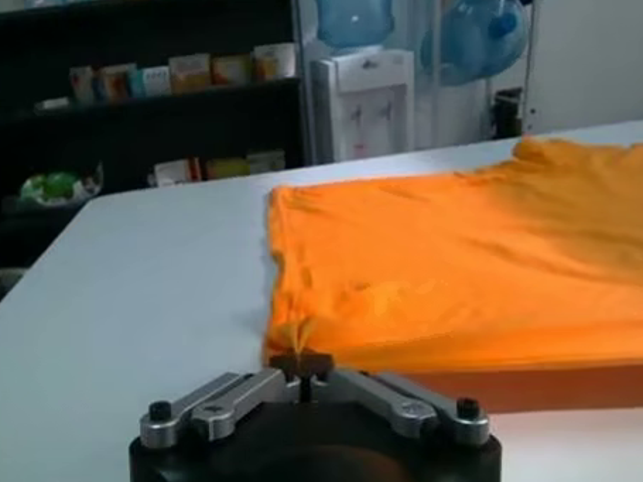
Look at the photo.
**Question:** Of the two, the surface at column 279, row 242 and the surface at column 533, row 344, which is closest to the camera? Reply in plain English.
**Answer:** Weighing the surface at column 279, row 242 against the surface at column 533, row 344 for camera distance, the nearer is the surface at column 533, row 344.

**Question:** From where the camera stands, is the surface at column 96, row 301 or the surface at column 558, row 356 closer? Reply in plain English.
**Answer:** From the camera's viewpoint, the closer of the surface at column 96, row 301 and the surface at column 558, row 356 is the surface at column 558, row 356.

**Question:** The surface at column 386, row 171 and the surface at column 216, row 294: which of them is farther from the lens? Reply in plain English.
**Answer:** Between the surface at column 216, row 294 and the surface at column 386, row 171, the one that lies farther from the camera is the surface at column 386, row 171.

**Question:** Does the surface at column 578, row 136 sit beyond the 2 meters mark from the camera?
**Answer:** no

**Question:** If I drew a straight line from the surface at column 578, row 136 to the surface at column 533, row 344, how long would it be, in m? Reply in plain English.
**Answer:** The direct distance between the surface at column 578, row 136 and the surface at column 533, row 344 works out to 0.550 meters.

